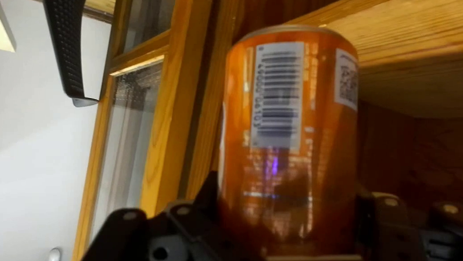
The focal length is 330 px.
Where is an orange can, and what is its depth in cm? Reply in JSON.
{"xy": [287, 164], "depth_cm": 11.8}
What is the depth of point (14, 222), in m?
2.476
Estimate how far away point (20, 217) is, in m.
2.491
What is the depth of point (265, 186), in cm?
11.9
